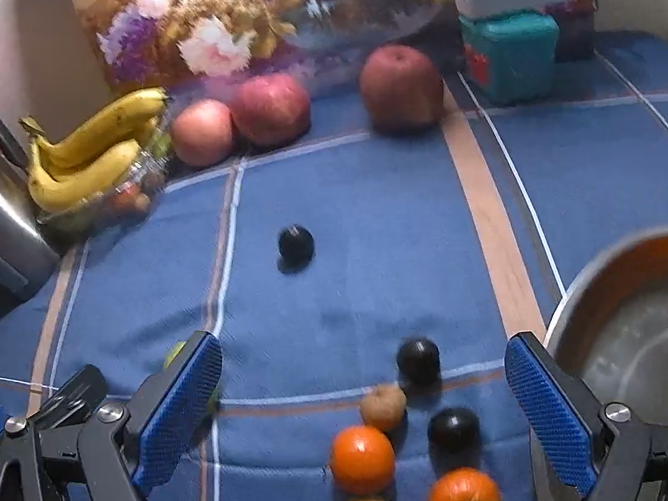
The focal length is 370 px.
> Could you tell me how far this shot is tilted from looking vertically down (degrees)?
37
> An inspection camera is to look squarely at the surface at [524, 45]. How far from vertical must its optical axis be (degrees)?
89
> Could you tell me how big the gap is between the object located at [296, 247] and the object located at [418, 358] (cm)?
10
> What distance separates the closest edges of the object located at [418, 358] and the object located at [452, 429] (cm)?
2
